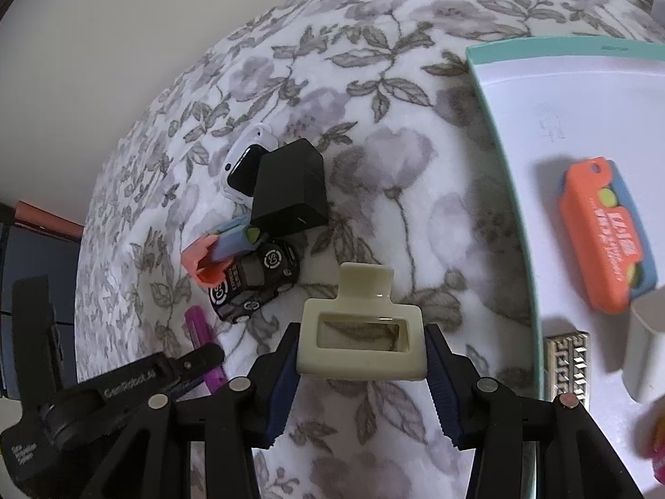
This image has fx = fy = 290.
Judging by the image, how wide do you think the beige clip is?
0.049 metres
What depth would a depth sensor at the camera report for the tray?
0.123 metres
